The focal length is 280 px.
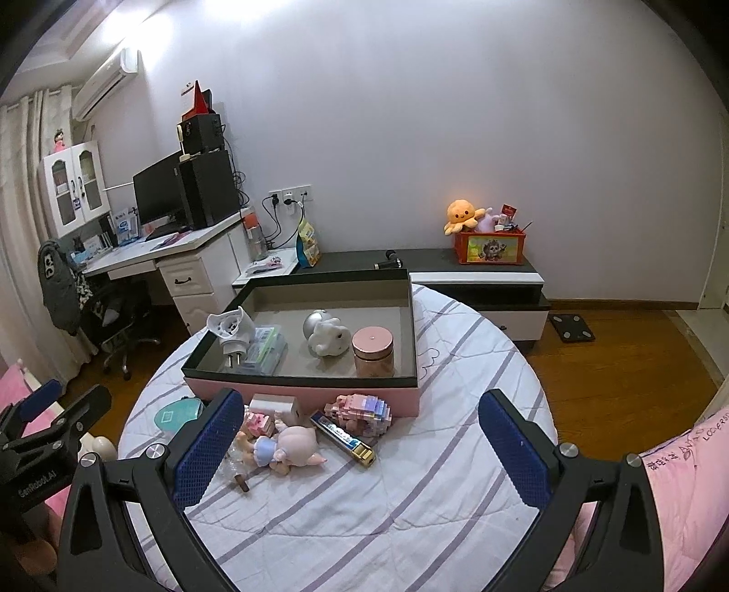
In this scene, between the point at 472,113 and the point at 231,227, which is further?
the point at 231,227

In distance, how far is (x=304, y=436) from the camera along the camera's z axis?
0.239m

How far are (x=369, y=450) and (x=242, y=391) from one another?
6.05 inches

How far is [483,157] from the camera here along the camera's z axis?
1142mm

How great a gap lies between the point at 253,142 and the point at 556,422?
1.987m

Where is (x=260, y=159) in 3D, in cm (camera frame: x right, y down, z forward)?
(-53.4, -82.9, 129.6)

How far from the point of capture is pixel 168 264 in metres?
1.092

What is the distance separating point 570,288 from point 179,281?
2.211 m

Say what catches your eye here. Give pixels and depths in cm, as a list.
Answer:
- shallow pink-sided box (319,394): 27.3 cm
- small pink-haired doll (287,449): 22.7 cm
- striped white cloth (410,501): 19.9 cm

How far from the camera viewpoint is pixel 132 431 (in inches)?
10.52

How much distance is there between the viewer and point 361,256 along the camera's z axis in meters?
1.442

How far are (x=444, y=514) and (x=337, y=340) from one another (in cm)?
23.7

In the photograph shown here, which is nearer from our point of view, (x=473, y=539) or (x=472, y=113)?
(x=473, y=539)

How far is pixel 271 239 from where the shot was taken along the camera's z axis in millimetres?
1542

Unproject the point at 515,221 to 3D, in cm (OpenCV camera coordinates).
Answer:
(84.1, -48.6, 128.6)

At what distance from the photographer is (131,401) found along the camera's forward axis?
1.216 m

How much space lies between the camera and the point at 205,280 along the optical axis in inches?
44.23

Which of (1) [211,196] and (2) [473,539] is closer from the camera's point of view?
(2) [473,539]
